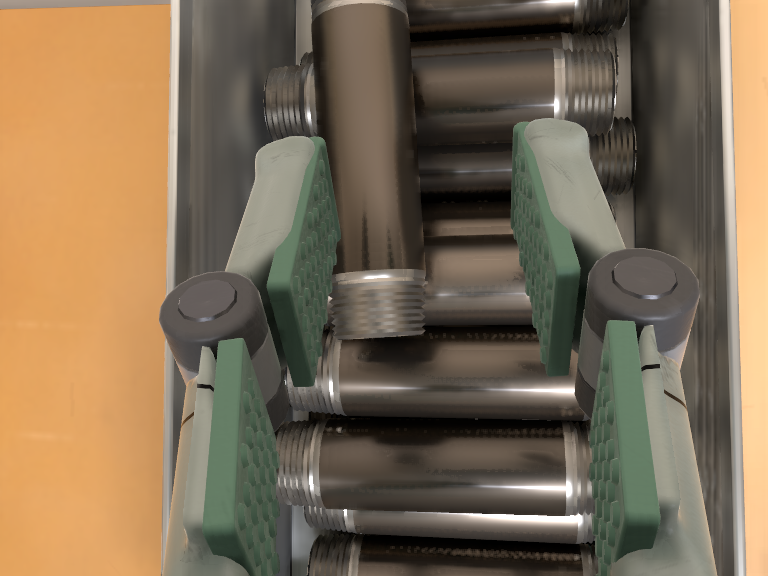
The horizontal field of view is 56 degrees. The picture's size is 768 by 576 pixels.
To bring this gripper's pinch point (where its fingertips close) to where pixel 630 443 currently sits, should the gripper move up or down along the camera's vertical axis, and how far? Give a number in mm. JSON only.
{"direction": "down", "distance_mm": 30}

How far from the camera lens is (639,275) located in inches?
3.94

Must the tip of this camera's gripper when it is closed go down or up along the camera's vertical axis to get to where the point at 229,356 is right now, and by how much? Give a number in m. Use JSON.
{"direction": "down", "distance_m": 0.021}

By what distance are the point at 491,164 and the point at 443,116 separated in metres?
0.026

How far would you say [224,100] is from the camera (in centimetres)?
19.6

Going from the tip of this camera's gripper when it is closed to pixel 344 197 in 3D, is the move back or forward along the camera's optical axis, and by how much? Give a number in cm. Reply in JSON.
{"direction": "forward", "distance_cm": 4.5}

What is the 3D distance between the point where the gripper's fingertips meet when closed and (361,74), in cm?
6.3

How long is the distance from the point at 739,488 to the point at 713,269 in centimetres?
4.6

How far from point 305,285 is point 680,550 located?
0.066 meters

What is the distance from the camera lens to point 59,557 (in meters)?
0.270

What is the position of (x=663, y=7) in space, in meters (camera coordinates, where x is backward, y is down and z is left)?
(-0.199, -0.078, -0.077)

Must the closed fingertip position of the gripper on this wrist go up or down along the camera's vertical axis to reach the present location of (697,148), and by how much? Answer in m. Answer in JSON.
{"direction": "up", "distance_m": 0.020}

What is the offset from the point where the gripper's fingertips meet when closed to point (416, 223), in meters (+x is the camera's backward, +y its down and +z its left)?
(-0.049, -0.004, -0.001)

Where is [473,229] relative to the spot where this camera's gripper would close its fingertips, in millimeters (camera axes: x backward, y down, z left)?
(-87, -6, -20)

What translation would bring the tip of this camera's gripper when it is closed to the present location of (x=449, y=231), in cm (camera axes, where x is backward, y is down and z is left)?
(-8.8, -0.5, -1.3)

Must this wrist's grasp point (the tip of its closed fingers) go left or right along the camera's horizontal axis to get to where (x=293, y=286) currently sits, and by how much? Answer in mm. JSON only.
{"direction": "left", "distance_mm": 21}

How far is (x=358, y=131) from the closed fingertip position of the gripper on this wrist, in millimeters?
54

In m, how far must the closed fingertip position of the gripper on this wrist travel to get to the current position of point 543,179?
0.025

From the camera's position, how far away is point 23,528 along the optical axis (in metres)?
0.273

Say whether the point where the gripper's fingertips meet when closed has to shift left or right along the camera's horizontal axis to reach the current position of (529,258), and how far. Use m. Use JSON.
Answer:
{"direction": "right", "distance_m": 0.018}
